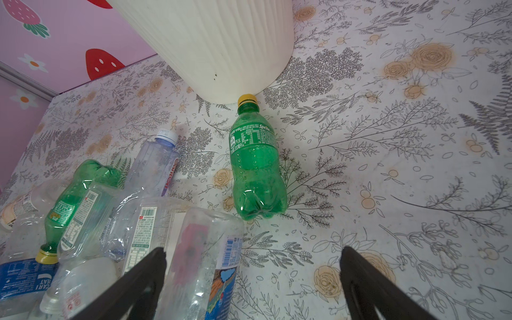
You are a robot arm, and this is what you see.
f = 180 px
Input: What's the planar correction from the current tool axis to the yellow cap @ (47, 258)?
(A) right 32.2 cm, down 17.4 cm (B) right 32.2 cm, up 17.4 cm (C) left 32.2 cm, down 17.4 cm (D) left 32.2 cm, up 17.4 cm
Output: C
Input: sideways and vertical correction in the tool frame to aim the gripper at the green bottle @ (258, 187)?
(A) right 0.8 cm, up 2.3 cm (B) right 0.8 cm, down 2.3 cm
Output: B
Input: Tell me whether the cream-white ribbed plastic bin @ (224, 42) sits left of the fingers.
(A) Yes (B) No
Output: A
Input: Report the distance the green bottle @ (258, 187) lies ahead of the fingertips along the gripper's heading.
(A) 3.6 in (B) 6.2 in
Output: A
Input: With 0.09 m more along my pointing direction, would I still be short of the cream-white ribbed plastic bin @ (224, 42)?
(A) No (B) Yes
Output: B
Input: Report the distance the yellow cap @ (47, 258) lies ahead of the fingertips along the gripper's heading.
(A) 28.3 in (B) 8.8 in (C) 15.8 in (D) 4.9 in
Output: D
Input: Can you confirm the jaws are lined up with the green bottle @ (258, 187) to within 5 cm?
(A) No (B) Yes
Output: B
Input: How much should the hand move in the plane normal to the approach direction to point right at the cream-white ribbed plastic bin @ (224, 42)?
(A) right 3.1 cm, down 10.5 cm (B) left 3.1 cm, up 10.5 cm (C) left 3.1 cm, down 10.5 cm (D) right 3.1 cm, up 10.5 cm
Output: B
